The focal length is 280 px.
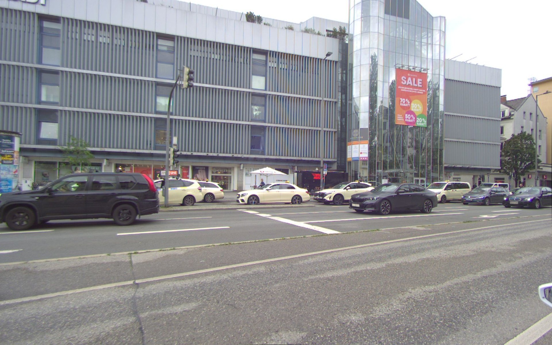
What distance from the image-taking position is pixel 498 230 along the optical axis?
7.77m

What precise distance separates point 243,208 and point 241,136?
2205 cm

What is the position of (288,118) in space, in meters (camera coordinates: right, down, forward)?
(1.31, -7.05, 37.03)

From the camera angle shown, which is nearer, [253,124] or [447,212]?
[447,212]

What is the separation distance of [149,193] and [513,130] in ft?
235

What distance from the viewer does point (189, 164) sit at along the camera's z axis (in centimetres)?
3515

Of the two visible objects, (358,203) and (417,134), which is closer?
(358,203)

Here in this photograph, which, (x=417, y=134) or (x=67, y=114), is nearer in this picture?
(x=67, y=114)

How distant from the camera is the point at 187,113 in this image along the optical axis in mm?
33920

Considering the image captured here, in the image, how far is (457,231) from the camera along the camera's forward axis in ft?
25.0

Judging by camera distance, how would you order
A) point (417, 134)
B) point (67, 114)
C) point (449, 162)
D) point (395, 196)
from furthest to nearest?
point (449, 162), point (417, 134), point (67, 114), point (395, 196)

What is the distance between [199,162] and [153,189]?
26.5 m

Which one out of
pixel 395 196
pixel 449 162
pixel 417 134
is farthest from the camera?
pixel 449 162

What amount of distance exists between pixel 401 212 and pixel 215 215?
27.7ft

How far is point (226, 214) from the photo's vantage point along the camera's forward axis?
12.0 meters

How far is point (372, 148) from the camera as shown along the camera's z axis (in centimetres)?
3525

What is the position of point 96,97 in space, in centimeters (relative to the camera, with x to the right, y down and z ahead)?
(-1981, -808, 3085)

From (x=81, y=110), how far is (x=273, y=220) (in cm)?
3069

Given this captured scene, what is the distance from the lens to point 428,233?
7.20m

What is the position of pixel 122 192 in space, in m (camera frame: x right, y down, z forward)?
(-4.97, 0.55, 9.04)

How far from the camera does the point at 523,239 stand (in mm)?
6503

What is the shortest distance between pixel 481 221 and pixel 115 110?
3373 centimetres

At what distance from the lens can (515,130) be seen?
53.8 meters
